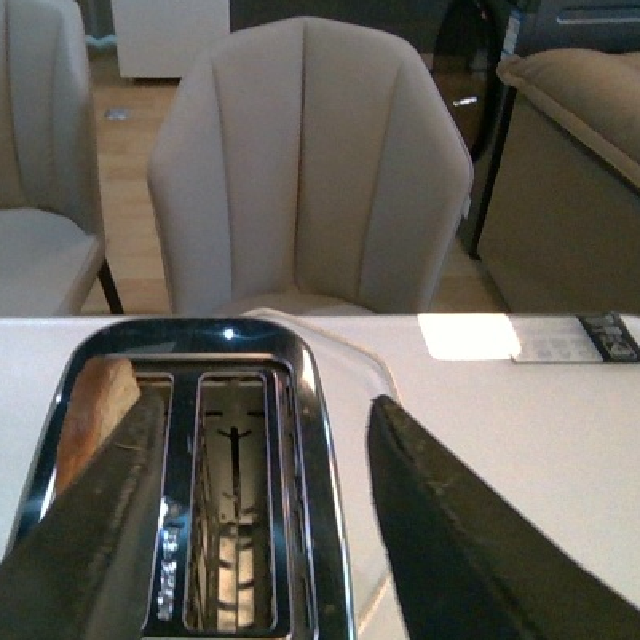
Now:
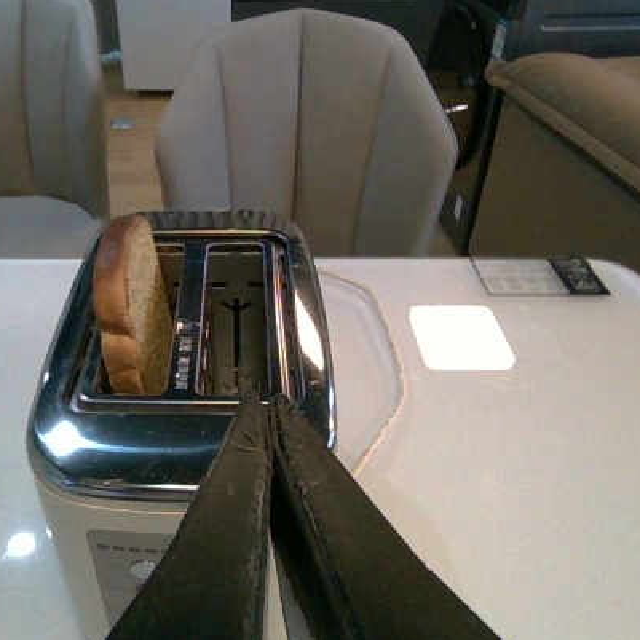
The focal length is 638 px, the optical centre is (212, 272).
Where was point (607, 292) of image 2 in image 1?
out of view
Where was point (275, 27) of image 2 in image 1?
[276, 40]
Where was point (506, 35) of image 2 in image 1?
[519, 29]
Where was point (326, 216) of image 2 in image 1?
[331, 239]
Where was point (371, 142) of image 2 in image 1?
[379, 163]
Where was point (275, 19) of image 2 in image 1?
[275, 31]
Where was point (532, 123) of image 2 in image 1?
[547, 124]
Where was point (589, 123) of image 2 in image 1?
[611, 131]
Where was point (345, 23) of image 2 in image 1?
[352, 34]
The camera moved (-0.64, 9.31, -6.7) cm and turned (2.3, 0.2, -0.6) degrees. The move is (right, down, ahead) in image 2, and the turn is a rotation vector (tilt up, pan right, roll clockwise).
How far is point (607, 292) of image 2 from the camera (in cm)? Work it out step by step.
Same point in image 1: out of view, so can't triangulate
Estimated depth ≈ 70.3 cm
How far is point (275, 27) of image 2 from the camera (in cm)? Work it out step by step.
Same point in image 1: (276, 40)
Lens distortion: small
Without the rotation = (276, 40) rotated by (-2.3, -0.2, 0.6) degrees = (275, 69)
Parallax in y = 69 − 27 = 42 px
Pixels from centre = 69 − 272 = -203 px
Depth = (focal length × move down − pixels from centre × move ahead) ÷ parallax = (638 × 9.31 − (-203) × (-6.7)) ÷ 42 = (5939.78 − 1360.1) ÷ 42 = 4579.68 ÷ 42 = 109.0 cm
